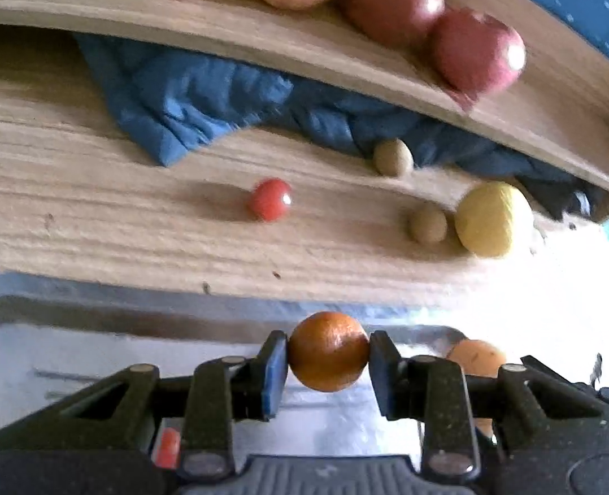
1. Between the point at x=364, y=103 and the point at x=146, y=80, how far is it in cm?
13.8
2. Need the camera-distance difference: the point at x=146, y=80 minus the point at x=120, y=439. Report lengths in cm.
15.2
3. So how far away from us is the point at x=292, y=286 in this picture in cm?
23.0
4. If I'm looking through this camera, how far away is the point at x=51, y=316 in cm?
16.7
5. Guess how far the point at x=364, y=103 is from the lens. Report lengths in cm.
26.0
6. i need the depth for the point at x=430, y=146
Report lengths in cm.
29.7
7. Give me the range from the camera to the point at x=266, y=93. Report lengths in cm.
23.6
